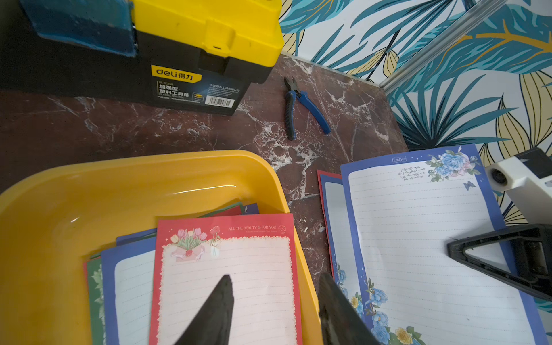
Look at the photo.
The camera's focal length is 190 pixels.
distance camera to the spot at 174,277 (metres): 0.218
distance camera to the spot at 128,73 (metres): 0.216
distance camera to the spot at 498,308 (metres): 0.202
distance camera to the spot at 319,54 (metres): 0.556
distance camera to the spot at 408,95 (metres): 0.698
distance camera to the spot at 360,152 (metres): 0.503
